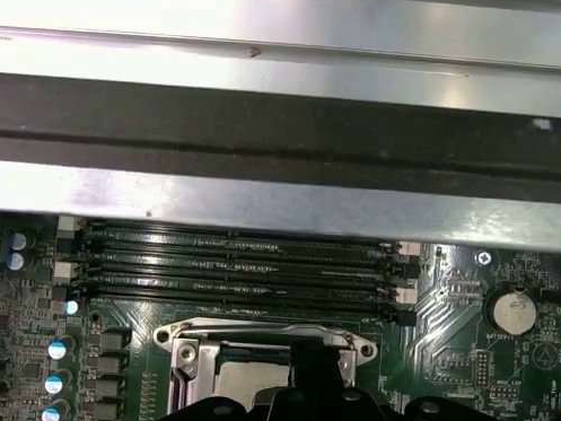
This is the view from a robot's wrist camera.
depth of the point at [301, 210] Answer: approx. 6.1 cm
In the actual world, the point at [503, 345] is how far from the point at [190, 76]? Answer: approx. 20.7 cm
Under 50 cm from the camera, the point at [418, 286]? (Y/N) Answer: Y
